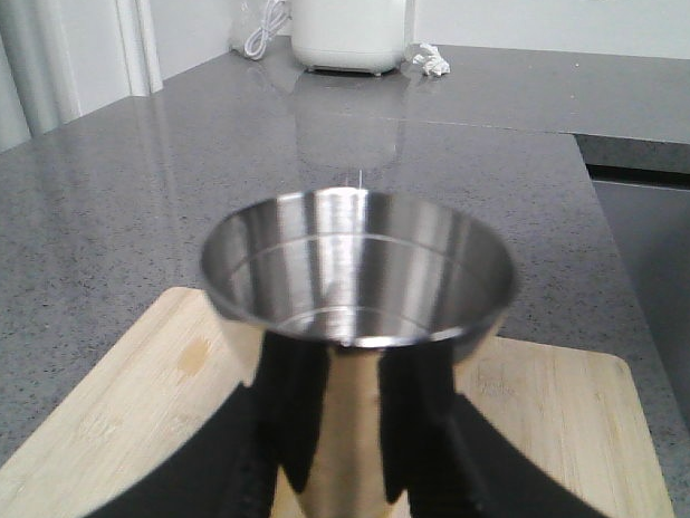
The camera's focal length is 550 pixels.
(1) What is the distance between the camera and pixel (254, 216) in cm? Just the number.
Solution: 9.3
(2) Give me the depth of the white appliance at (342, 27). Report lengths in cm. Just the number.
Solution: 89.7
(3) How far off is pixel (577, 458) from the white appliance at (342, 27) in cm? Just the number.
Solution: 80.8
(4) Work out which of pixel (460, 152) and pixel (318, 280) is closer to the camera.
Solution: pixel (318, 280)
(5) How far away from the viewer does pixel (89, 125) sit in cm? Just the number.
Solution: 68.7
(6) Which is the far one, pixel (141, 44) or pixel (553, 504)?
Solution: pixel (141, 44)
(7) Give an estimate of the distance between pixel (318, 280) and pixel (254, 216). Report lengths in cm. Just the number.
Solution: 2.0
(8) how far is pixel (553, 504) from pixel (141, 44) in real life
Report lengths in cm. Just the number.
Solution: 86.4
